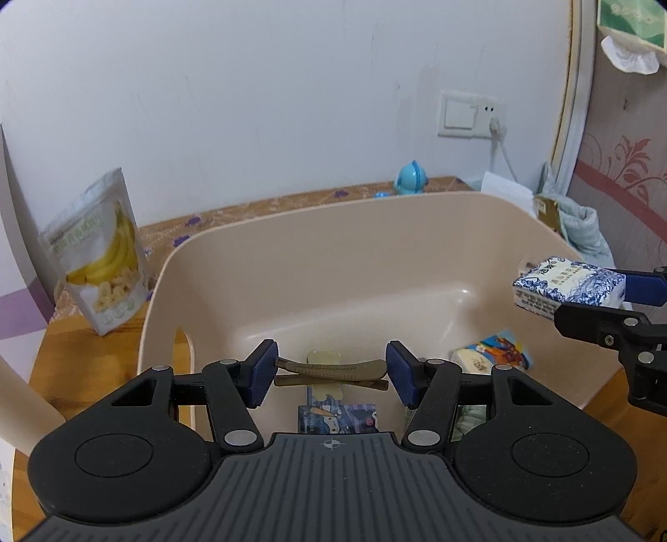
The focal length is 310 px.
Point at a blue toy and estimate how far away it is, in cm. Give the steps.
Location: (411, 177)
Opposite edges: (394, 179), (427, 176)
Apparent size = sqrt((427 - 394)^2 + (179 - 176)^2) = 33 px
Real size ≈ 5.2 cm
Depth = focal length * real size / apparent size = 310 * 5.2 / 33 = 48.8 cm
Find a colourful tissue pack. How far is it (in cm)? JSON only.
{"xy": [496, 355], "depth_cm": 23.6}
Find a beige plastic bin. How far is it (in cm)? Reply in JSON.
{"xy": [359, 234], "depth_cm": 26.0}
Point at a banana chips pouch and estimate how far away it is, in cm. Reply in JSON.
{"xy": [100, 259], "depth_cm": 25.9}
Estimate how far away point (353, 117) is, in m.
0.467
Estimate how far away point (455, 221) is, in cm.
27.6
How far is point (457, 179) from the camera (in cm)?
58.0
